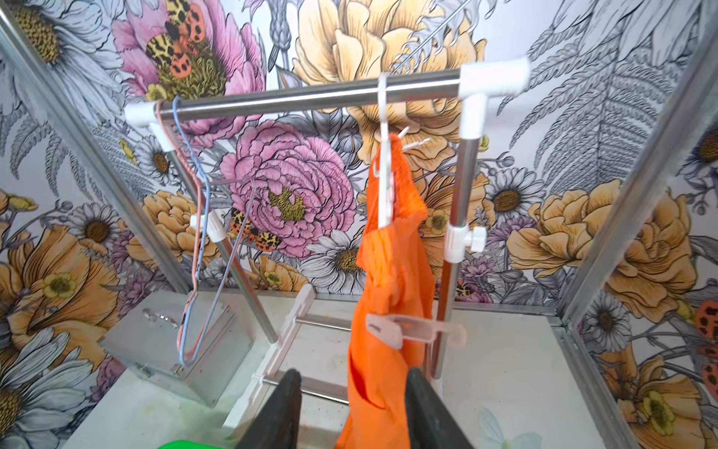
I need to line up with the white plastic clothespin at (x=392, y=328). How far sideways? Use a full sentence. Answer: Relative to the jaws, the side-to-side position of the white plastic clothespin at (x=392, y=328) is 0.025 m to the right.
If the hand keeps moving straight where it points, how far until the fingertips are level with the white plastic clothespin at (x=392, y=328)? Use a full sentence. Answer: The approach-axis offset between the TCP and the white plastic clothespin at (x=392, y=328) is 0.059 m.
